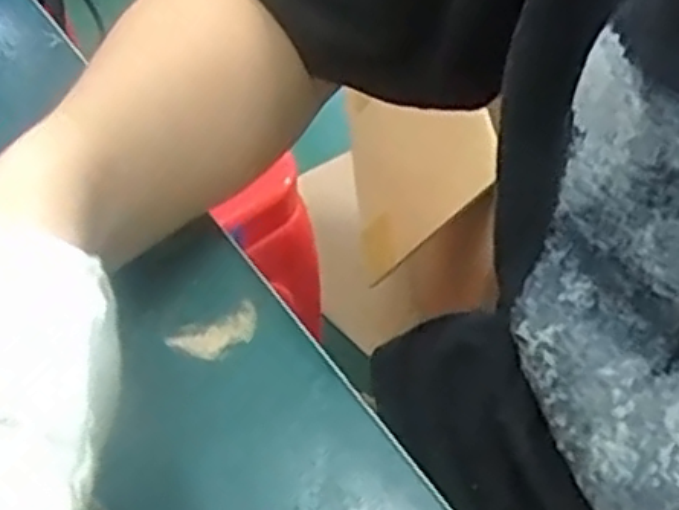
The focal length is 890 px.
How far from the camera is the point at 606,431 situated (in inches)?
13.31

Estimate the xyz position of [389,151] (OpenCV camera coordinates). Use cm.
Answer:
(5.6, -11.9, 105.0)

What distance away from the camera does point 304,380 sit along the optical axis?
1.035 feet

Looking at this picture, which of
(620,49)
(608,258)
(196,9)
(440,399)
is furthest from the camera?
(440,399)

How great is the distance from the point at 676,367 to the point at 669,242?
0.054m

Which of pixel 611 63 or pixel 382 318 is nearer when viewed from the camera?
pixel 611 63

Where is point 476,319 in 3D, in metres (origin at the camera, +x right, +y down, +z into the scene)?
(0.071, 0.034, 0.480)

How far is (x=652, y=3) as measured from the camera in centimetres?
26.8

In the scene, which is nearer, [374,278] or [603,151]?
[603,151]

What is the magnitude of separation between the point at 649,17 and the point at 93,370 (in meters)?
0.186

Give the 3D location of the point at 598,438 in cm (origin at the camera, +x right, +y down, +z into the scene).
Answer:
(9.4, 6.8, 33.9)

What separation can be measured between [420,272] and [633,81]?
777 mm

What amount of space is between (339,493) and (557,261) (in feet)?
0.423

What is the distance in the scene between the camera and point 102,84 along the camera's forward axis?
0.994 feet

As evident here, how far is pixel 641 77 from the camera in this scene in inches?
10.87

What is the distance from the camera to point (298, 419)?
304mm

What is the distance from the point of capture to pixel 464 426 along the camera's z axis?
0.434 metres

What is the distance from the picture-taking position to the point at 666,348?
1.085 feet

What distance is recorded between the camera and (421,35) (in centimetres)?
38.1

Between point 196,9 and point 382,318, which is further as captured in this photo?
point 382,318

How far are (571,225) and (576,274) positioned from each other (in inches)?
0.90

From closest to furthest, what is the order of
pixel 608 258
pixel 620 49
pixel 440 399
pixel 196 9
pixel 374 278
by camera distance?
1. pixel 620 49
2. pixel 608 258
3. pixel 196 9
4. pixel 440 399
5. pixel 374 278
